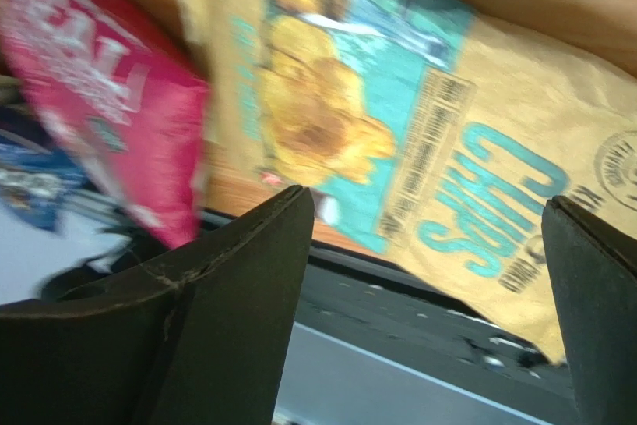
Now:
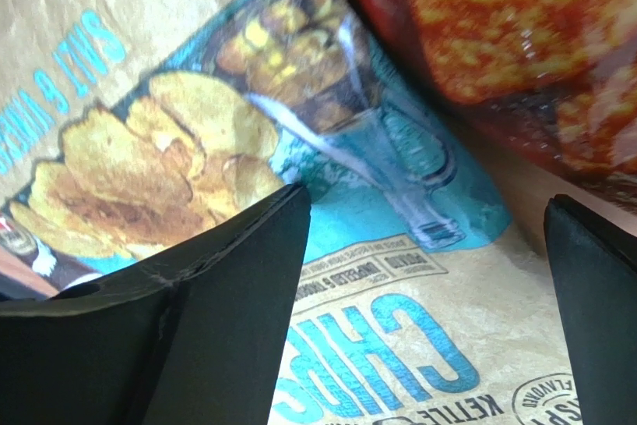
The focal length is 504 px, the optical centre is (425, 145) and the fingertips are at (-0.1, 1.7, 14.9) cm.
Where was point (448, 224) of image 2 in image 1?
[435, 39]
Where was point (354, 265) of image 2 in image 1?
[431, 114]
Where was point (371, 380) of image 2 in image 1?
[503, 211]
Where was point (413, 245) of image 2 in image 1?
[438, 72]
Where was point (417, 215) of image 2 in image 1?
[418, 44]
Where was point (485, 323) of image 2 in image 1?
[529, 116]
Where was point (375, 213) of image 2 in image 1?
[403, 59]
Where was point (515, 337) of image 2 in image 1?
[554, 117]
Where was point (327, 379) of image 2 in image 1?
[481, 225]
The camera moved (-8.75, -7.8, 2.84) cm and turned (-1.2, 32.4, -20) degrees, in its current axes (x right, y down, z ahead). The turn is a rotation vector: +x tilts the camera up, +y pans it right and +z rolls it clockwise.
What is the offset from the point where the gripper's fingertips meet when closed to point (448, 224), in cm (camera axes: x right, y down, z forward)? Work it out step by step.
In image 1: (435, 39)
Lens distortion: small
Corrected for the turn = (435, 39) rotated by (1.2, -32.4, 20) degrees = (173, -32)
Shift in x = 173 − 448 = -275 px
Pixels from centre = 173 − 425 = -252 px
Depth = (focal length × move right − pixels from centre × move ahead) ÷ shift = (504 × (-8.75) − (-252) × 2.84) ÷ (-275) = (-4410 − (-715.68)) ÷ (-275) = -3694.32 ÷ (-275) = 13.4 cm
Right of the camera = (x − centre x) × depth ÷ focal length = (448 − 425) × 13.4 ÷ 504 = 0.6 cm
Down from the camera = (y − centre y) × depth ÷ focal length = (224 − 145) × 13.4 ÷ 504 = 2.1 cm
From the fingertips = (right, down, depth) − fingertips = (0.6, 2.1, 13.4) − (-0.1, 1.7, 14.9) = (0.7, 0.4, -1.5) cm
Between the fingers? yes
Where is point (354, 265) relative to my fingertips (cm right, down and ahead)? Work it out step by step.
In image 1: (431, 114)
Lens distortion: small
Corrected for the turn = (431, 114) rotated by (1.2, -32.4, 20) degrees = (136, 46)
Shift in y = 46 − 265 = -219 px
Pixels from centre = 46 − 145 = -99 px
Depth = (focal length × move down − pixels from centre × move ahead) ÷ shift = (504 × (-7.8) − (-99) × 2.84) ÷ (-219) = (-3931.2 − (-281.16)) ÷ (-219) = -3650.04 ÷ (-219) = 16.7 cm
Right of the camera = (x − centre x) × depth ÷ focal length = (354 − 425) × 16.7 ÷ 504 = -2.4 cm
Down from the camera = (y − centre y) × depth ÷ focal length = (265 − 145) × 16.7 ÷ 504 = 4.0 cm
From the fingertips = (right, down, depth) − fingertips = (-2.4, 4.0, 16.7) − (-0.1, 1.7, 14.9) = (-2.3, 2.3, 1.8) cm
Between the fingers? no
